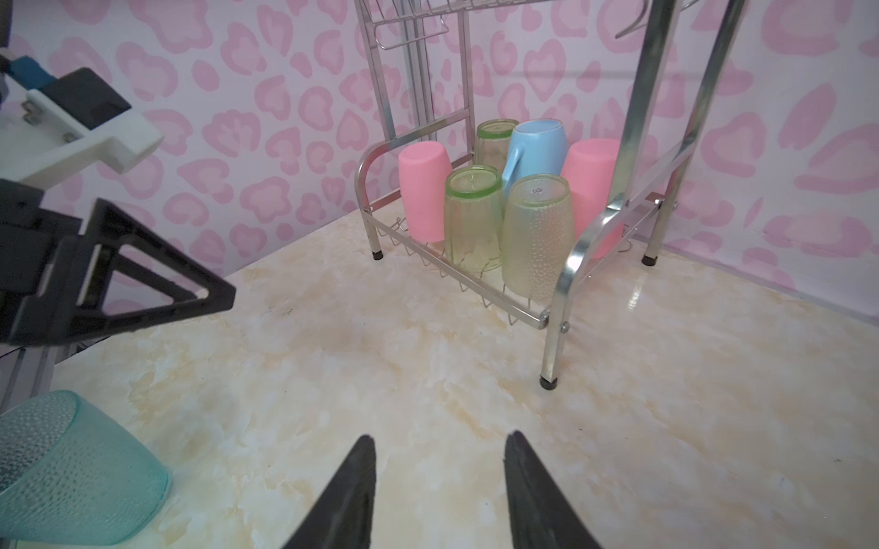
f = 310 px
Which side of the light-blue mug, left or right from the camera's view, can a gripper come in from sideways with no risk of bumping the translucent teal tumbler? right
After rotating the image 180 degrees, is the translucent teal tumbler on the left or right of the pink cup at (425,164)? right
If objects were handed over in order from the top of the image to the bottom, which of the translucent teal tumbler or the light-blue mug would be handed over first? the light-blue mug
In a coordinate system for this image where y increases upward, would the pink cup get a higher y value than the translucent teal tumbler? yes
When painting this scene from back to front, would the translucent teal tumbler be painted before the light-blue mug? no
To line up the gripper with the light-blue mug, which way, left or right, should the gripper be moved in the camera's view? right
